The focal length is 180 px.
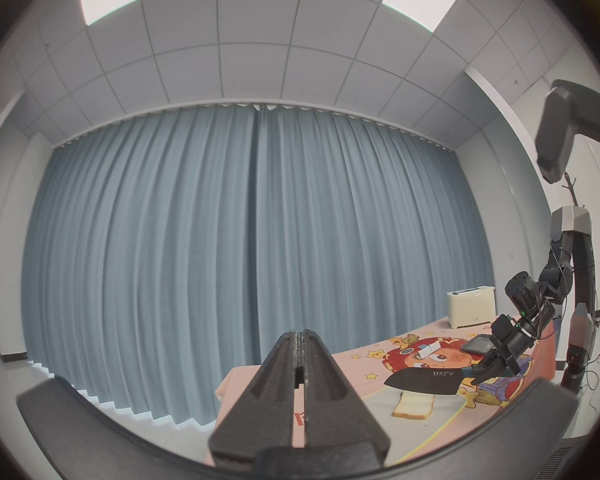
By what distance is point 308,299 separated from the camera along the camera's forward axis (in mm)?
1155

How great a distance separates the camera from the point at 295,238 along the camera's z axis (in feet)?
4.058

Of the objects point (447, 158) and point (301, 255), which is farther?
point (447, 158)

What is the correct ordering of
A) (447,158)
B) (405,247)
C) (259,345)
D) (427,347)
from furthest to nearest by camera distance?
1. (447,158)
2. (405,247)
3. (259,345)
4. (427,347)

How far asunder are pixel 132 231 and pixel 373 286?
189.4cm

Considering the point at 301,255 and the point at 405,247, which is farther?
the point at 405,247

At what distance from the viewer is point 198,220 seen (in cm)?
111.9

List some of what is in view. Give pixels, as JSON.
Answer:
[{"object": "white toaster", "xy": [471, 305]}, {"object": "knife", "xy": [427, 381]}]

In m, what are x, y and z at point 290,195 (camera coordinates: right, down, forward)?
(-0.071, -0.334, 1.310)

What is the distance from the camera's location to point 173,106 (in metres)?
1.311

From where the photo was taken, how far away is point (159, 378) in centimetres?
78.4

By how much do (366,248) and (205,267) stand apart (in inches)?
46.41

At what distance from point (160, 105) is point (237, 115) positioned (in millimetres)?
914

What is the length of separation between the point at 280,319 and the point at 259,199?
2.735 feet

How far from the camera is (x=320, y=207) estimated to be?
135.4 cm

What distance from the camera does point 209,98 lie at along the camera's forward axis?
1.391m

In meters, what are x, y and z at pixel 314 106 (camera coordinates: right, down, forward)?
(0.177, -1.492, 1.671)

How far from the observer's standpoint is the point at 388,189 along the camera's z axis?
1.569 metres
